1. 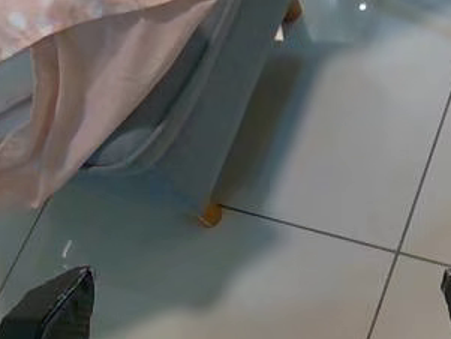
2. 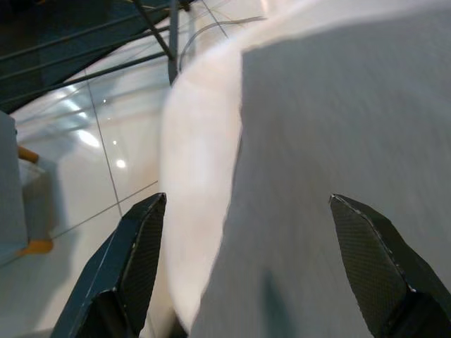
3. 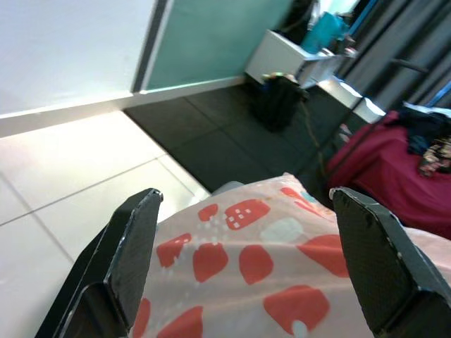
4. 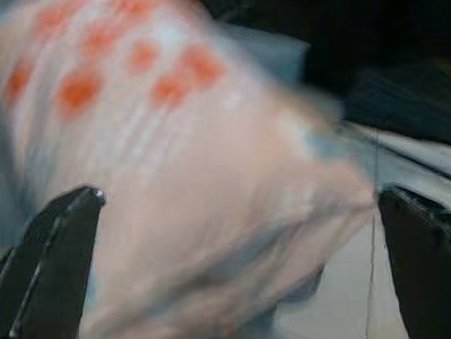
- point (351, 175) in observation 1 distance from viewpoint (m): 0.91
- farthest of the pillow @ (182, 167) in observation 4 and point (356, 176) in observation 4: point (356, 176) in observation 4
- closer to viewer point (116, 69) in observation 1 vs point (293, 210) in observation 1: point (116, 69) in observation 1
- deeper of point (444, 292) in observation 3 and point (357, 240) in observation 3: point (357, 240) in observation 3
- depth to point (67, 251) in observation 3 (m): 0.95
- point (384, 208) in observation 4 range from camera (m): 0.11
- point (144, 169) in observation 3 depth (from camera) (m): 1.33
